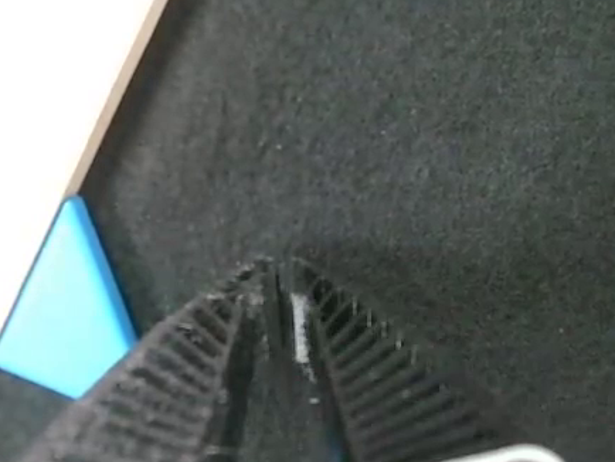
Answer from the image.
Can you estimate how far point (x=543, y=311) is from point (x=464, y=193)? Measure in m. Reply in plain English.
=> Point (x=543, y=311) lies at a distance from point (x=464, y=193) of about 0.031 metres.
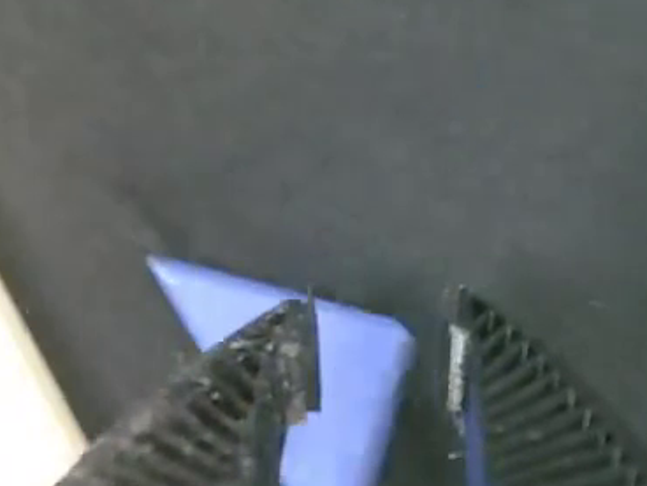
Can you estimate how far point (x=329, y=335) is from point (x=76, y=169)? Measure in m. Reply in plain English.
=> Point (x=329, y=335) lies at a distance from point (x=76, y=169) of about 0.055 metres.
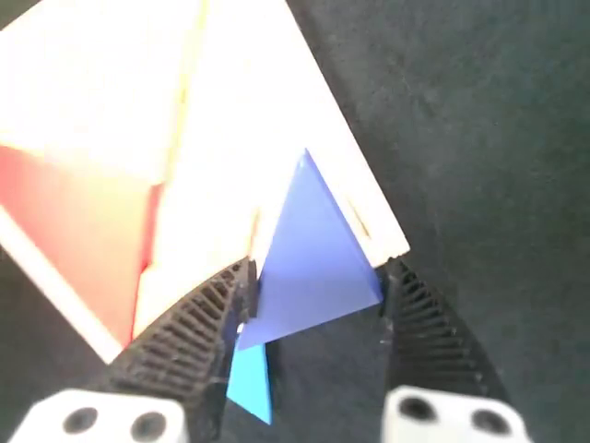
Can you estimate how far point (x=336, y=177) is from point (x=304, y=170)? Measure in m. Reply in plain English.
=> Point (x=336, y=177) lies at a distance from point (x=304, y=170) of about 0.032 metres.
